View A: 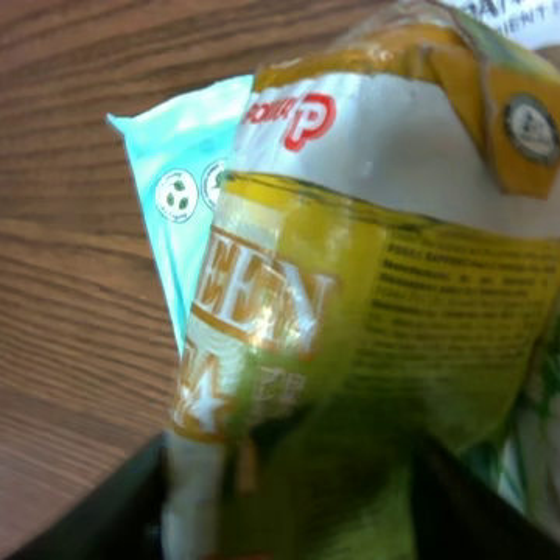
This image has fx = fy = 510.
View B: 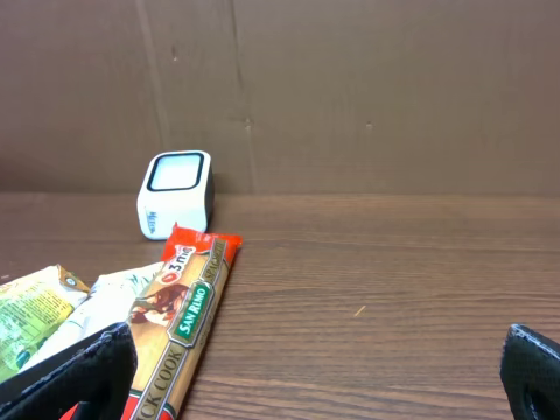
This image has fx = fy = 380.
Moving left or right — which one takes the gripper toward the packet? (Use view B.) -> left
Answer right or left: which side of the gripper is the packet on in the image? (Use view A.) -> right
